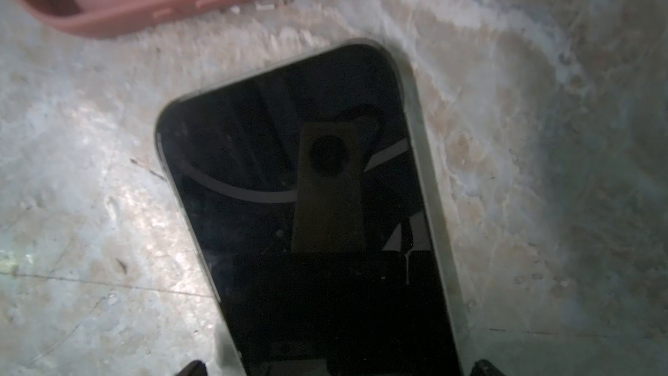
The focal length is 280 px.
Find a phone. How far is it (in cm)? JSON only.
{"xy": [287, 150], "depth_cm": 7.8}
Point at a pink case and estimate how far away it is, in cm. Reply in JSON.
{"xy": [91, 7], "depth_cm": 7.4}
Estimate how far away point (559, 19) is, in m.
0.078
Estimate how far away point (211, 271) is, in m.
0.086
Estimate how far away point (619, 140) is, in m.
0.085
